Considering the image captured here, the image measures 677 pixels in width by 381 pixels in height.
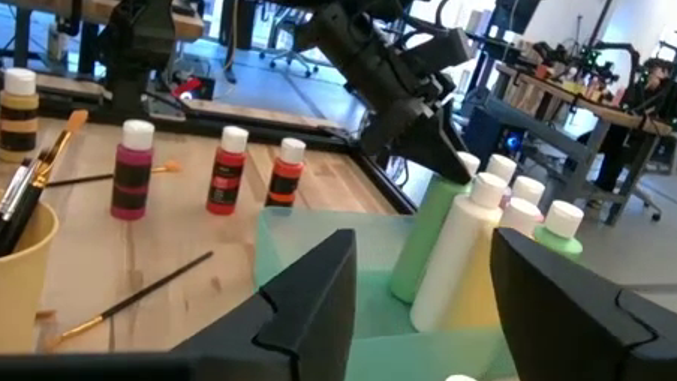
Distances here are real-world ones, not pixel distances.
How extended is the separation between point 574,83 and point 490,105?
61.1 cm

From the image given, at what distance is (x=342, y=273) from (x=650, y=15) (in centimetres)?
541.8

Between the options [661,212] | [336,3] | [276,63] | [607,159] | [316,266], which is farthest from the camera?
[276,63]

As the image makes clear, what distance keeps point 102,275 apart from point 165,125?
35.7cm

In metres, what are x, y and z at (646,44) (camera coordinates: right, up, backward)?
(2.979, 1.412, -4.350)

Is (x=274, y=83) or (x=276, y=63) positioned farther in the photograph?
(x=276, y=63)

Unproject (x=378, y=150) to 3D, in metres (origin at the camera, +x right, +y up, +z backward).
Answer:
(0.034, 0.033, -0.403)

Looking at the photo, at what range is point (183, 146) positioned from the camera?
0.720 m

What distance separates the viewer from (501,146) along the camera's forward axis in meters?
3.519

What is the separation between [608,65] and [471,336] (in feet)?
11.674

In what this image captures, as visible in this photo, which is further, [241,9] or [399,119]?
[241,9]

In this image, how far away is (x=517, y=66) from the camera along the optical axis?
3.441 m

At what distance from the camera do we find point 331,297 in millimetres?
78

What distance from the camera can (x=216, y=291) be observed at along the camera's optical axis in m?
0.455

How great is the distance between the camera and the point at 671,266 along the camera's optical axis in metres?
3.014

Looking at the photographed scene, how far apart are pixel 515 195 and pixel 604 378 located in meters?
0.389

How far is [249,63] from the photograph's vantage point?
184.18 inches

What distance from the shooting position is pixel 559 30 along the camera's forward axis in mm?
4871

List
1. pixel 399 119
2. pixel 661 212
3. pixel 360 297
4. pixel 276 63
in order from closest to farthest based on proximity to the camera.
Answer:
1. pixel 399 119
2. pixel 360 297
3. pixel 661 212
4. pixel 276 63

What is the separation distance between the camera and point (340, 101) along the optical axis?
169.53 inches

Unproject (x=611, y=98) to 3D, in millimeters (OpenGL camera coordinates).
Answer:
(1922, 646, -3208)

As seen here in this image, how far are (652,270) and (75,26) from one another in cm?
320.8
